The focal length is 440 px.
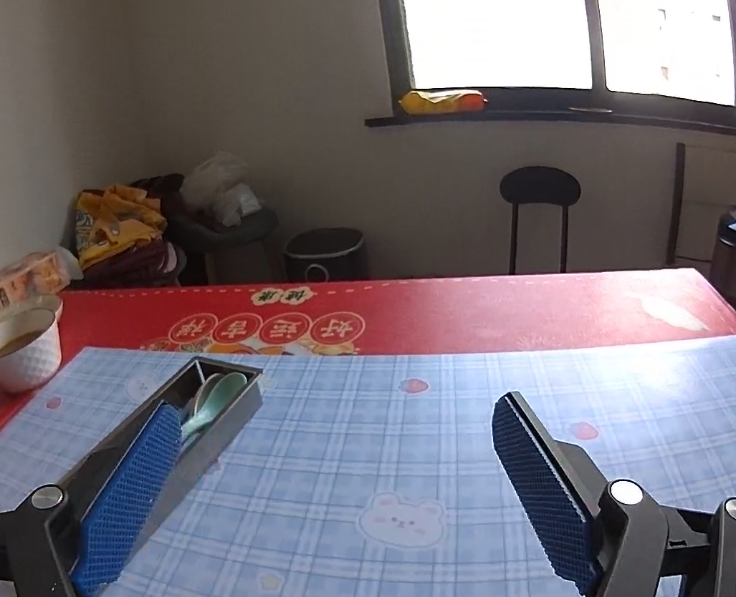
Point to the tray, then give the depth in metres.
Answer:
[230, 415], 0.394 metres

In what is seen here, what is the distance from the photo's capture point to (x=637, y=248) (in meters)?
1.322

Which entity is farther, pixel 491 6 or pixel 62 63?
pixel 491 6

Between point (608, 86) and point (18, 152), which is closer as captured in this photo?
point (18, 152)

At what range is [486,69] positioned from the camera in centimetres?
127.8

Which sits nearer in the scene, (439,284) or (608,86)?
(439,284)

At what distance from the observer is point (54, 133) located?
91.2cm

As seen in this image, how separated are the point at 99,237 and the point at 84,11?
760 millimetres

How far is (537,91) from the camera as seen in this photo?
1.257 m

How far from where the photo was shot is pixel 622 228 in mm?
1300

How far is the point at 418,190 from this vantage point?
1.336 meters

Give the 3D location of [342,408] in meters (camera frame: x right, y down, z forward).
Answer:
(-0.025, 0.111, 0.440)

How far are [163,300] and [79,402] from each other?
28.8cm

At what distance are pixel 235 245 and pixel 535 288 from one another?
844 mm

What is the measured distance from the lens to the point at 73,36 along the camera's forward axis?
0.916 meters

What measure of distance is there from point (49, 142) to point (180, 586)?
1146mm

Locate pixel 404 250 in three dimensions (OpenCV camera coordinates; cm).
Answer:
(11.8, -15.3, 142.0)

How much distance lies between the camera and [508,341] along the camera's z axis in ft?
1.687
